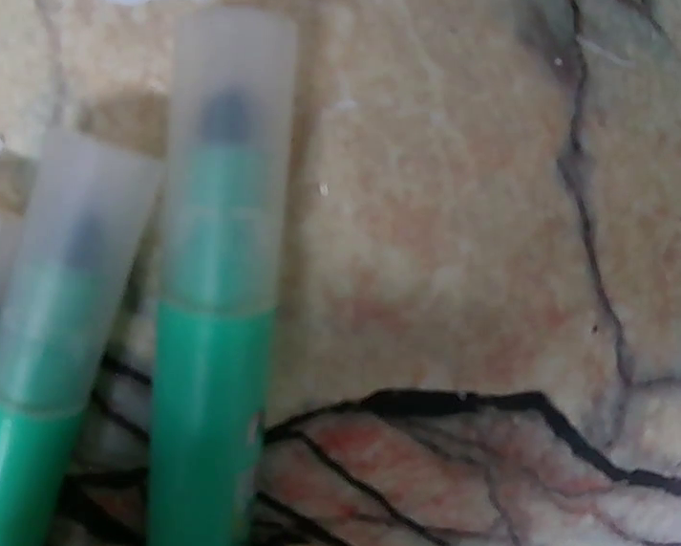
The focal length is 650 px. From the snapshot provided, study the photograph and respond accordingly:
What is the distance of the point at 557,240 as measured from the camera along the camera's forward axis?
94 mm

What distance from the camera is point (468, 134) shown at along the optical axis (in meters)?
0.088

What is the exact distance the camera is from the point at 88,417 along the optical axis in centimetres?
8.8

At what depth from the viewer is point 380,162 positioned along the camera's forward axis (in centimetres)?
8.7

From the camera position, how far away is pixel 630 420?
104 mm

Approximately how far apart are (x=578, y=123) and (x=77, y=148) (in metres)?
0.072

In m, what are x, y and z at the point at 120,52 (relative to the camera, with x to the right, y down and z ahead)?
(-0.029, -0.029, 0.078)

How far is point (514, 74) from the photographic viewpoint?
0.088 m

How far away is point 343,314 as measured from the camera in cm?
9.1

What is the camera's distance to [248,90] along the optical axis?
7.6cm

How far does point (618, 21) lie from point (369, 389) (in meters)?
0.069

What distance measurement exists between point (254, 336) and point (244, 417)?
0.011 meters

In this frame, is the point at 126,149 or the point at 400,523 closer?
the point at 126,149

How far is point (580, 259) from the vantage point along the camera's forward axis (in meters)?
0.095

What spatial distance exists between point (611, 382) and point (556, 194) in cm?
3.5

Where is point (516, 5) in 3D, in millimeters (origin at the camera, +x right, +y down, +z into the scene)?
(27, -38, 86)

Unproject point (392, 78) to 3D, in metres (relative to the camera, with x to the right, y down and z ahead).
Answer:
(0.008, -0.026, 0.085)

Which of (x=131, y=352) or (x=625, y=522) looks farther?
(x=625, y=522)

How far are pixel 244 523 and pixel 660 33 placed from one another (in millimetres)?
99

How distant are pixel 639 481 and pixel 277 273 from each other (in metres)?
0.082
